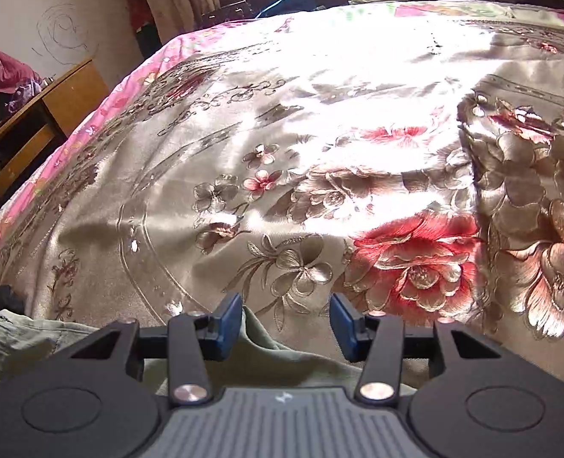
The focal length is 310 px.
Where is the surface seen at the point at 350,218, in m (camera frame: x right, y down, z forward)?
(0.051, -0.008, 0.233)

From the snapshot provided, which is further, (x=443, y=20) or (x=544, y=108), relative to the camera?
(x=443, y=20)

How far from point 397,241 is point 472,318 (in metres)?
0.074

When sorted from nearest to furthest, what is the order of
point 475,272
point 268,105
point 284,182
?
point 475,272
point 284,182
point 268,105

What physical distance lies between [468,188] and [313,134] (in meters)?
0.178

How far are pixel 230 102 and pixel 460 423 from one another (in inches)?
18.91

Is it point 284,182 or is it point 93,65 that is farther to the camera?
point 93,65

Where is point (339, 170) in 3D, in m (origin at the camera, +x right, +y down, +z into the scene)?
(0.050, -0.051, 0.276)

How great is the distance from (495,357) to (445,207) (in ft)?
0.542

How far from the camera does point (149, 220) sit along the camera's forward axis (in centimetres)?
30.5

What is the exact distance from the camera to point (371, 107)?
1.094ft

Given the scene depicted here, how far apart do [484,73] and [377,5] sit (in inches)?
22.84

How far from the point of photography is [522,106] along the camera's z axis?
257mm

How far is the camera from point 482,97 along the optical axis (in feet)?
0.919

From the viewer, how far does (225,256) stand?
0.250 meters

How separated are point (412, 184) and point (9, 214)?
738 millimetres

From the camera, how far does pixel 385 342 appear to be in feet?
0.254

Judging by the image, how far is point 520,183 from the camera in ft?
0.649

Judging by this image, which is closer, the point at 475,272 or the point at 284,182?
the point at 475,272

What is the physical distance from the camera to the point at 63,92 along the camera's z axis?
1.009m

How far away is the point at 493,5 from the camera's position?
0.558 m

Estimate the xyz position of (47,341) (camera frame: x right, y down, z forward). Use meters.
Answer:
(-0.208, 0.101, 0.213)

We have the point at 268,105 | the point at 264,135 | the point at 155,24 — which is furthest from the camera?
the point at 155,24
